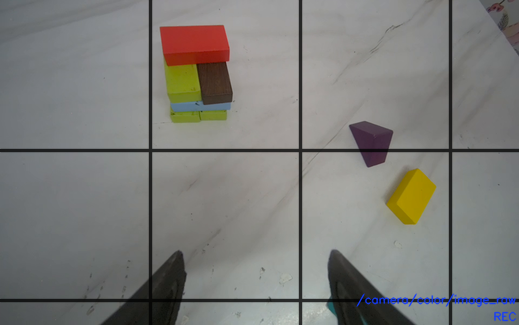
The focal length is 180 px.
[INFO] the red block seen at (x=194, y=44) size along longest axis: 6 cm.
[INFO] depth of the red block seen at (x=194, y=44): 17 cm.
